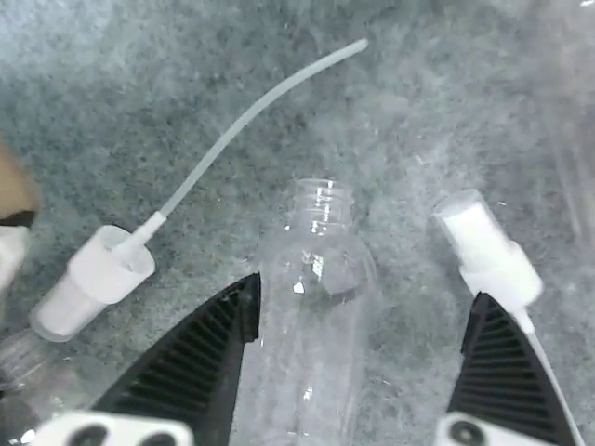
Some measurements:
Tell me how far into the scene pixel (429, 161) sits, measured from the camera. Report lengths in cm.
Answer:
15 cm.
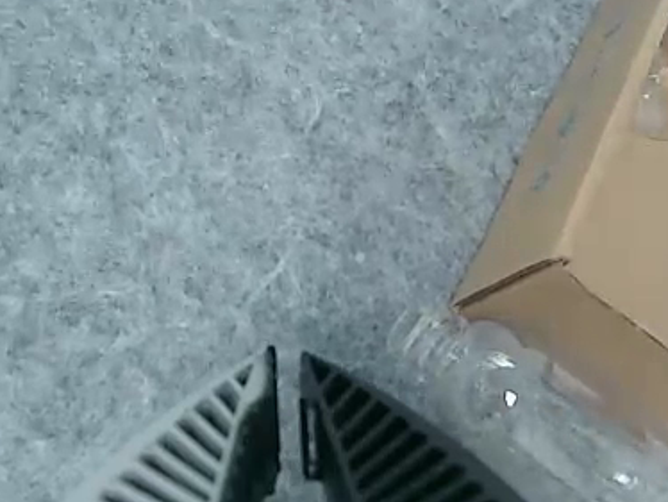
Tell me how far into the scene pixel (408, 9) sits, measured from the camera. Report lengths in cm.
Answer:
27 cm.
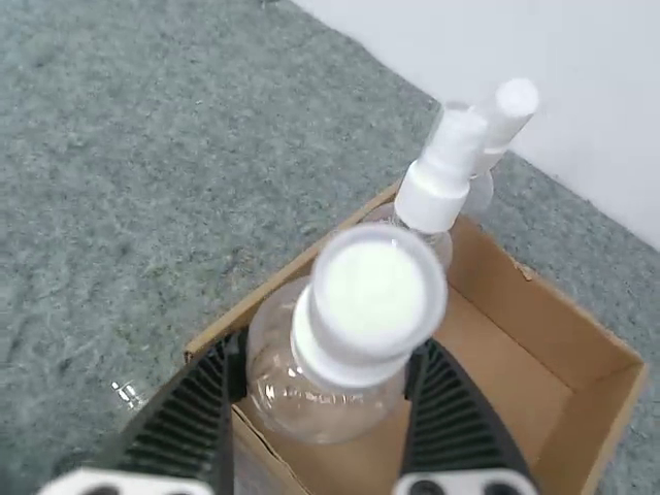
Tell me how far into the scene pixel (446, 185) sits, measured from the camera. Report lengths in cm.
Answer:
17 cm.
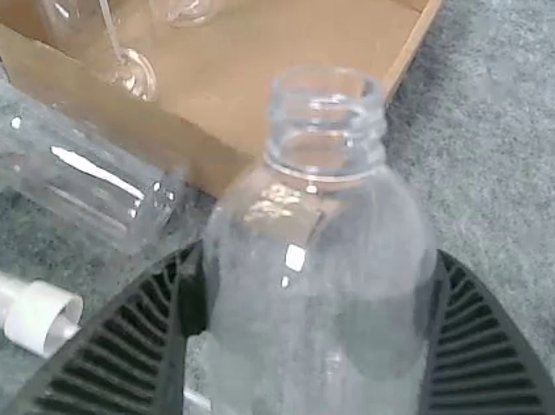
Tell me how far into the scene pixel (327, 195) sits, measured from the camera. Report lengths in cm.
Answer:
12 cm.
